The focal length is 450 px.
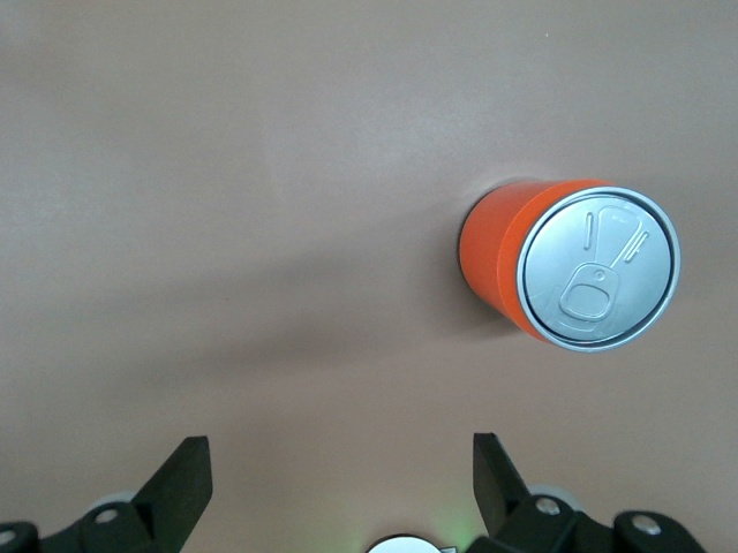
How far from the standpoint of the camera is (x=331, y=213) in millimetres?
614

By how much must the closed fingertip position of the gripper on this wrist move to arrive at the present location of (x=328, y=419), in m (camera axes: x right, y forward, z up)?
(-0.056, 0.513, -0.155)

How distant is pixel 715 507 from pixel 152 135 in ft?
3.420

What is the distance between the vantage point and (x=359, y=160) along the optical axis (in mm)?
601

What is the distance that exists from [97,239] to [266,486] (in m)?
0.445

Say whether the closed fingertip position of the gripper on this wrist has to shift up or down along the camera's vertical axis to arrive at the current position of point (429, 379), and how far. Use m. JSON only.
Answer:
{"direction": "down", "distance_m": 0.092}

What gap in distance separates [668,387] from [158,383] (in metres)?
0.777

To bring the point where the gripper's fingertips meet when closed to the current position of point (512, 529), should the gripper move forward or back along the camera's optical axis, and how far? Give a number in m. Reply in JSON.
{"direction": "back", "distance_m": 0.062}

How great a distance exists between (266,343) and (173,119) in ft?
1.081

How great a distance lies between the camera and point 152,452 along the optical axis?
2.217ft

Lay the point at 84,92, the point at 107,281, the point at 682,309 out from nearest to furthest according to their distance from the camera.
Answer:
the point at 84,92 → the point at 107,281 → the point at 682,309

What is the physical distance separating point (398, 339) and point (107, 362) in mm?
424

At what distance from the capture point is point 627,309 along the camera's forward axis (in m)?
0.446

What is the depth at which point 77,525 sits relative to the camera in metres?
0.110

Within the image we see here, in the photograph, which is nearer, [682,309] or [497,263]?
[497,263]

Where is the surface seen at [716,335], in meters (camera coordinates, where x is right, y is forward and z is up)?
(0.526, 0.674, -0.088)

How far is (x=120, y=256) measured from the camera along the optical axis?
0.614m

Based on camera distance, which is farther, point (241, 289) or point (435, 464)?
point (435, 464)

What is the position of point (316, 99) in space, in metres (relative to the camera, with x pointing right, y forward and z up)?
(-0.072, 0.583, 0.234)

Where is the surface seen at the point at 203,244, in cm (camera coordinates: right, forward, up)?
(-23.2, 61.5, 4.6)

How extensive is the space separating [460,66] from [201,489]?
586 millimetres

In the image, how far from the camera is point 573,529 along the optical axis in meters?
0.100

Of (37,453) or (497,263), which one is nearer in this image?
(497,263)

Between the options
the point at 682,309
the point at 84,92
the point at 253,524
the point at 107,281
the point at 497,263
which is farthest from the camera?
the point at 253,524

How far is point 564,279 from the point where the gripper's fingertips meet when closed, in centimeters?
34.2

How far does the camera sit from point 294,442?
0.682 meters

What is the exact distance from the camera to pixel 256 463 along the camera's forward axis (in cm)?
68.7
